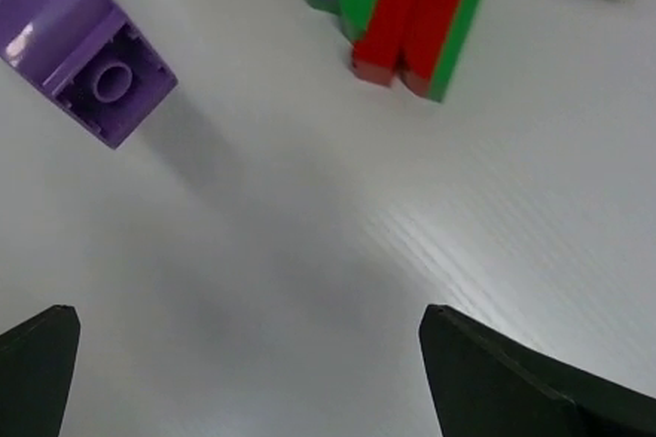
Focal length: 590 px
- From the camera's view, which side of the gripper is the small purple plastic lego brick @ column 46, row 18 not on, right or left?
(A) right
(B) left
- (A) right
- To push the small purple plastic lego brick @ column 46, row 18 off the farther of the photo's left and right edges, which side of it do I poke, right or left?
(A) left
(B) right
- (A) left
